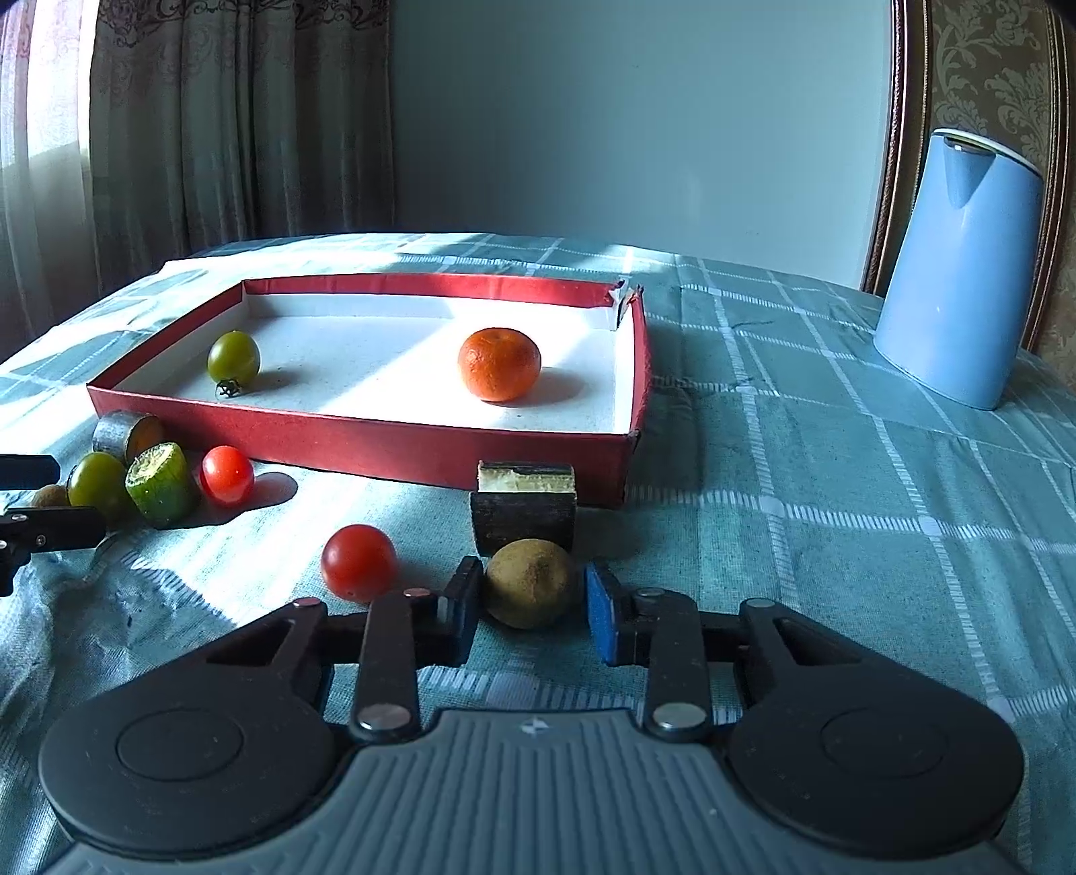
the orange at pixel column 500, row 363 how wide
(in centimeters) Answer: 4.3 cm
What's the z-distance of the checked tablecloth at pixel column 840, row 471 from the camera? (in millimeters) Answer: 224 mm
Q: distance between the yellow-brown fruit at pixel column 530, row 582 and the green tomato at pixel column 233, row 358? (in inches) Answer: 9.3 in
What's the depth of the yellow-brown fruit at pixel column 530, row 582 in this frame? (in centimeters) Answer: 13.0 cm
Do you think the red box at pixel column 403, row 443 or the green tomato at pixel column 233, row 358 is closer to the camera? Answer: The red box
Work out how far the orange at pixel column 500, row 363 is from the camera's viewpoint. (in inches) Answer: 9.8 in
